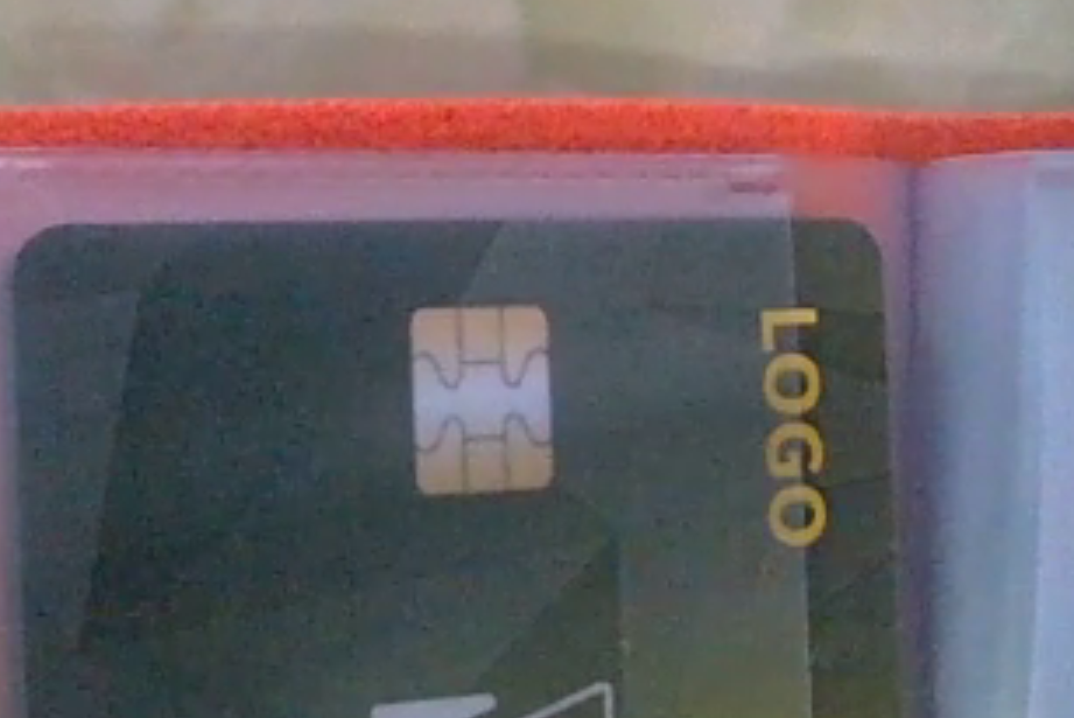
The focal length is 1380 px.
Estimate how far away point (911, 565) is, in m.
0.089
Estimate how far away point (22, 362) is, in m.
0.076
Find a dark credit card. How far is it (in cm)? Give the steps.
Location: (463, 695)
Endpoints: (25, 710), (896, 693)
Span in the image = √((896 − 25)² + (710 − 693)²) = 871 px
True span ≈ 5.3 cm
Depth = focal length × true span ÷ span in the image = 1380 × 5.3 ÷ 871 = 8.4 cm
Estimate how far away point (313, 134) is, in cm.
8.2
